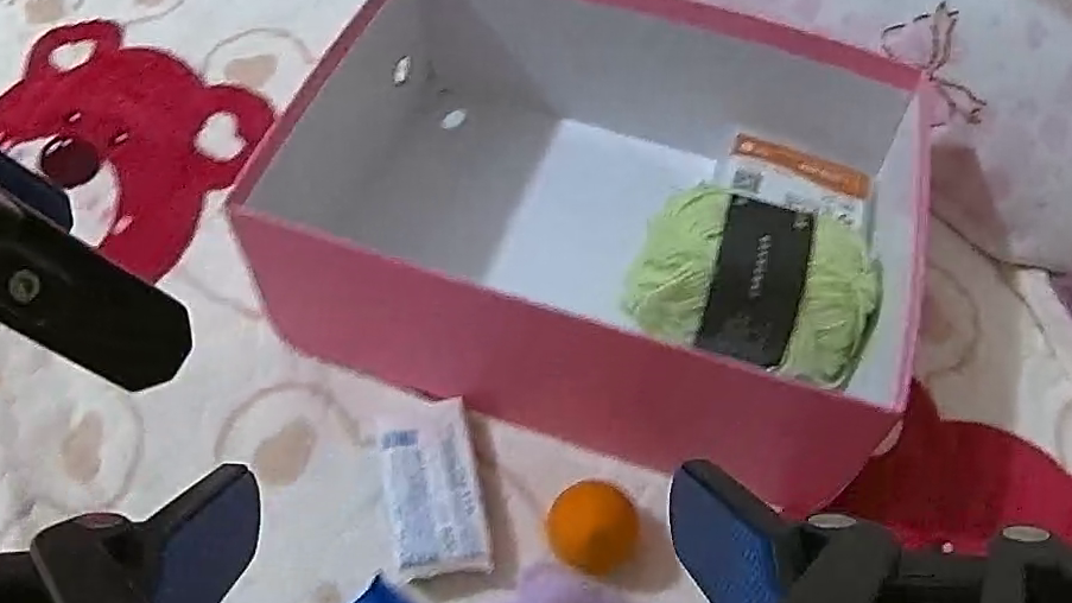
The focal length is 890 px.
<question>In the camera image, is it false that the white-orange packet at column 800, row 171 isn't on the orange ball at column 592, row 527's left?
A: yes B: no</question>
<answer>B: no</answer>
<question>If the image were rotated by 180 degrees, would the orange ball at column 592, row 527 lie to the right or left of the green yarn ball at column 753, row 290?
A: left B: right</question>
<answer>B: right</answer>
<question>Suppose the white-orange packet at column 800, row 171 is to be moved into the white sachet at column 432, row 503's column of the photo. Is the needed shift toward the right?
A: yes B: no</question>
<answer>B: no</answer>
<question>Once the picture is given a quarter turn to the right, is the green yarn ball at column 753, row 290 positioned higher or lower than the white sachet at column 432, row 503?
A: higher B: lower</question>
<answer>B: lower</answer>
